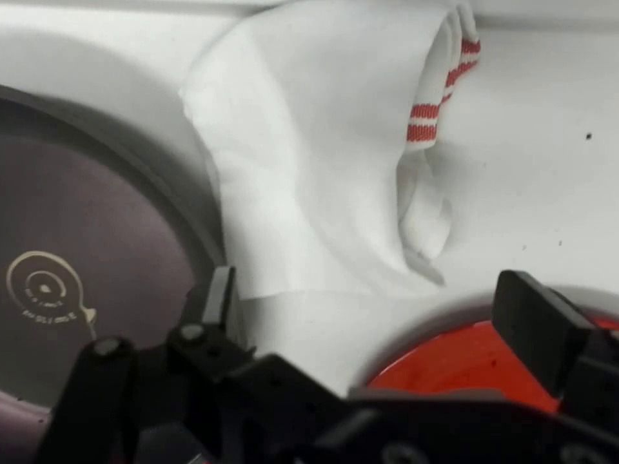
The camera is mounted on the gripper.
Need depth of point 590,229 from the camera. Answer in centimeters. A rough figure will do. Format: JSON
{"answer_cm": 31}

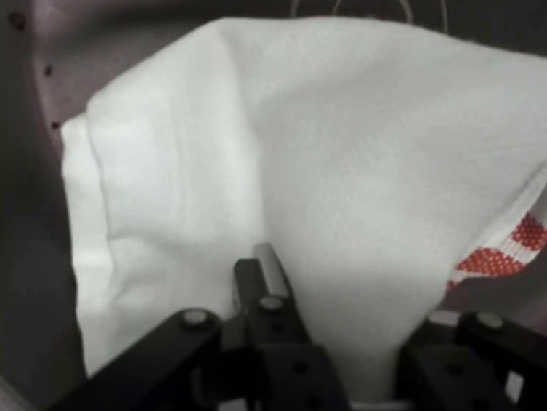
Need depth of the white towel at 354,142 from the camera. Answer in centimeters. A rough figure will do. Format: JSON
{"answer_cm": 14}

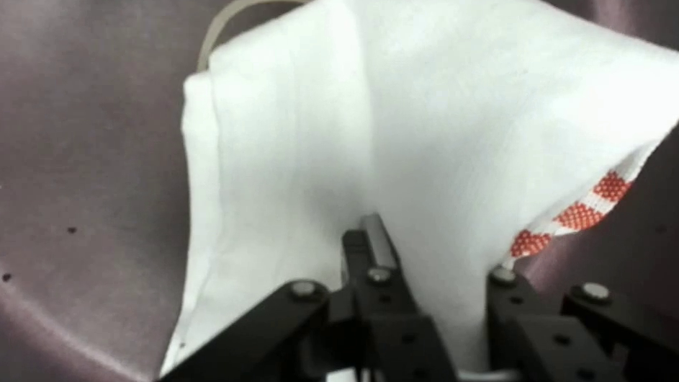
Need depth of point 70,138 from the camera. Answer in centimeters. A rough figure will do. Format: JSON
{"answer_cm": 17}

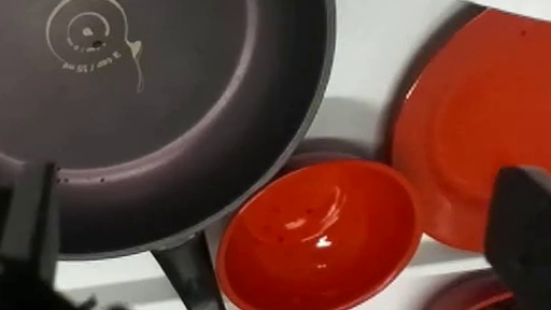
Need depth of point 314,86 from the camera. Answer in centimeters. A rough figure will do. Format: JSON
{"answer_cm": 55}

